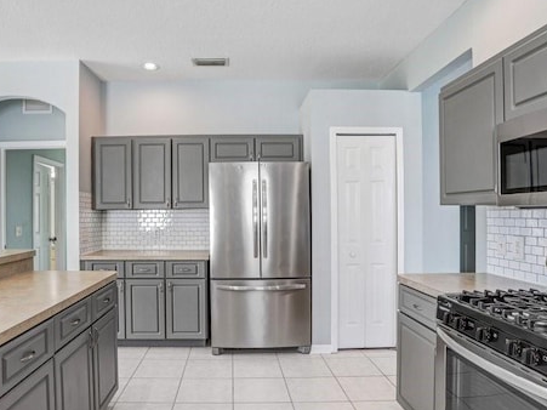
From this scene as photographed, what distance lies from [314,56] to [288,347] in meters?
2.76

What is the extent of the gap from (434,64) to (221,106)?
2171mm

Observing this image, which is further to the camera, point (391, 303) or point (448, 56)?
point (391, 303)

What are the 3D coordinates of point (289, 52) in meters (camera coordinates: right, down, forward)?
(0.13, -1.40, 3.77)

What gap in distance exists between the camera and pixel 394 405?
9.32ft

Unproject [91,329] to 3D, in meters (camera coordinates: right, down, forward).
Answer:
(-1.00, 0.69, 2.13)

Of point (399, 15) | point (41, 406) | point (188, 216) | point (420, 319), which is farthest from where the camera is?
point (188, 216)

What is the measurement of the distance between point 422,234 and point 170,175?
2.57 metres

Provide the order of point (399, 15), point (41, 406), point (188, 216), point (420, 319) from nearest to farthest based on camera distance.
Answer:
point (41, 406) → point (420, 319) → point (399, 15) → point (188, 216)

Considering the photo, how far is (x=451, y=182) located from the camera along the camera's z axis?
2.62 m

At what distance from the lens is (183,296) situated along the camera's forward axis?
3847 millimetres

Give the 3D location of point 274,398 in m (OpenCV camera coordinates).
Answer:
(0.00, 1.37, 2.87)

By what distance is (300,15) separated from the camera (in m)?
3.06

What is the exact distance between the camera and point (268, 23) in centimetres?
317

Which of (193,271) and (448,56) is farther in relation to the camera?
(193,271)

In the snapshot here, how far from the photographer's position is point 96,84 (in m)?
4.22

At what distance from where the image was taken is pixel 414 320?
8.00 feet

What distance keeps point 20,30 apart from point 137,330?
281 centimetres

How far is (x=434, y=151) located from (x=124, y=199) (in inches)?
125

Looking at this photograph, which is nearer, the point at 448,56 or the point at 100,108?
the point at 448,56

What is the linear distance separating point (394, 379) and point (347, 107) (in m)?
2.39

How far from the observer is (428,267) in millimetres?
4116

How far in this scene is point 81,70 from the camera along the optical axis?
382 centimetres
